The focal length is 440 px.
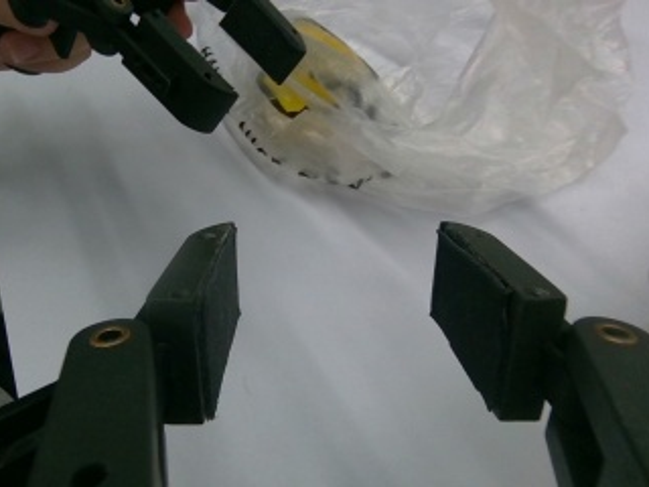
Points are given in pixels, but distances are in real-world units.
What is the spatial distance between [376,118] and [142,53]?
11.2 cm

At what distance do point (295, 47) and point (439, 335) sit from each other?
145 mm

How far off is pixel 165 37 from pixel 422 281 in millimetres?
153

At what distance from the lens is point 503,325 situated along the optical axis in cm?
7.9

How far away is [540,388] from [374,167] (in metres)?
0.17

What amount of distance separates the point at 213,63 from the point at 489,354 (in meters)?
0.30

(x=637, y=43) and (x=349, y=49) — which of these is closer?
(x=349, y=49)

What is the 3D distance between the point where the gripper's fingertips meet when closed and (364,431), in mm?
94

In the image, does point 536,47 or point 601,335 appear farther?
point 536,47

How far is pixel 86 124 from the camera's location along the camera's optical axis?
0.33 m

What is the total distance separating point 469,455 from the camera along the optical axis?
0.549 ft

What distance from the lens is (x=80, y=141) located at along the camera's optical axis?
0.32m

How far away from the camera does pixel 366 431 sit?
0.582 feet

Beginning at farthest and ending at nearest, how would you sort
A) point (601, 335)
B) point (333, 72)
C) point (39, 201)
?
point (39, 201) → point (333, 72) → point (601, 335)

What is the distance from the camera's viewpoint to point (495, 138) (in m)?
0.20

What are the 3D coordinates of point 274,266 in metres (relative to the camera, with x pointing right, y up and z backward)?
(-0.026, -0.012, -0.233)

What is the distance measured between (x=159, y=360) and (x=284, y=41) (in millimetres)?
168

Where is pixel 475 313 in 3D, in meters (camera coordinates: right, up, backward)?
(0.030, -0.014, -0.088)

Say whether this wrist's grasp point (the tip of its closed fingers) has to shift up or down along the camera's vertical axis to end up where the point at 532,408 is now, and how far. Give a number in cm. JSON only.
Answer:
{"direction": "down", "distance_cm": 2.1}

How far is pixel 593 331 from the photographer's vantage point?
0.07 m

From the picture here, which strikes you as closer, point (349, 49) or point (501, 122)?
point (501, 122)

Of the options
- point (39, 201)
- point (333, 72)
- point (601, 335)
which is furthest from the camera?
point (39, 201)

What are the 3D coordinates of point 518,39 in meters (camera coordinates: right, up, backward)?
(0.094, 0.099, -0.216)

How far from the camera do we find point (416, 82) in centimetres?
29.1

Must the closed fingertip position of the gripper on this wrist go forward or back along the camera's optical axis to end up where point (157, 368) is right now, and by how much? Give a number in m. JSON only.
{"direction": "back", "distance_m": 0.047}

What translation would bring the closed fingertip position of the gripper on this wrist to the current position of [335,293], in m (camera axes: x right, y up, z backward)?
(0.000, -0.016, -0.106)

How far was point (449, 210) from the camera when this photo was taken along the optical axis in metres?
0.23
